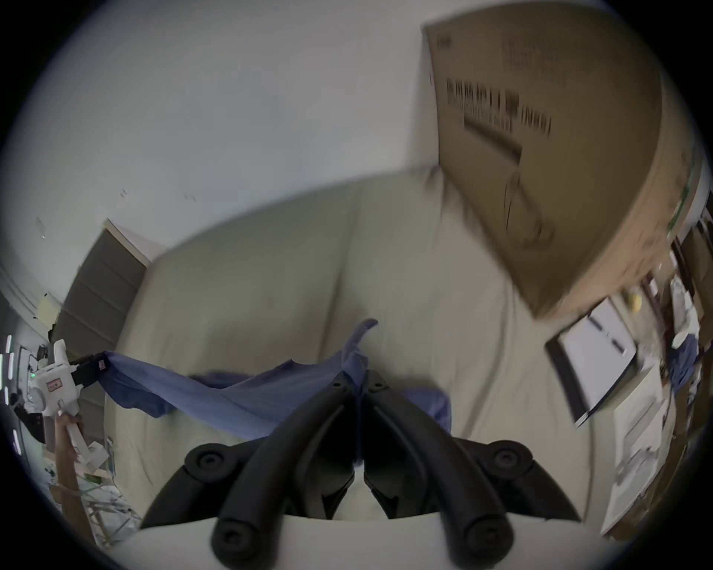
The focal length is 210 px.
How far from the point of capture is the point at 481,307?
315 millimetres

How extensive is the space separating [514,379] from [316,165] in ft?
2.43

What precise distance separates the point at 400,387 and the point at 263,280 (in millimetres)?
367

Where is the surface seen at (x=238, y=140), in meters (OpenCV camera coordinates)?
(-0.368, -0.452, 0.491)

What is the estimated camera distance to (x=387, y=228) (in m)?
0.47

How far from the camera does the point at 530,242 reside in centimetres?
27.0

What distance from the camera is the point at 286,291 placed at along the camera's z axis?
0.42 metres

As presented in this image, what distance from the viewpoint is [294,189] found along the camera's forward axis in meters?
0.67

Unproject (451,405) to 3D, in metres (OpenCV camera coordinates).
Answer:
(0.131, 0.167, 0.244)

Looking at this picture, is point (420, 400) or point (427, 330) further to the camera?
point (427, 330)

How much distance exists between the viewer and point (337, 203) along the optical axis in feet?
1.87

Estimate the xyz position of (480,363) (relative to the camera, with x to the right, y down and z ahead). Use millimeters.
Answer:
(185, 116, 266)

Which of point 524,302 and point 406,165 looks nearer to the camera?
point 524,302

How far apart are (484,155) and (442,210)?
0.17 metres

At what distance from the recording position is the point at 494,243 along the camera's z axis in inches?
15.09

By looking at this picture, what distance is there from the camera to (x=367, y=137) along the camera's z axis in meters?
0.55

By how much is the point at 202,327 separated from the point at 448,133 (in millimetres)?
826

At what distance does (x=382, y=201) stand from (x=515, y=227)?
33.7 cm

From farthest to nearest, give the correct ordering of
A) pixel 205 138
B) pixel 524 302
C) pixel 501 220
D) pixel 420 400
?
pixel 205 138
pixel 501 220
pixel 524 302
pixel 420 400

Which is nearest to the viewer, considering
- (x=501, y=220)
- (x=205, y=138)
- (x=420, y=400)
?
(x=420, y=400)

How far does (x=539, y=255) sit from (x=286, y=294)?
1.538 feet

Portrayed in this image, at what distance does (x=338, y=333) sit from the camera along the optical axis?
34.5 cm
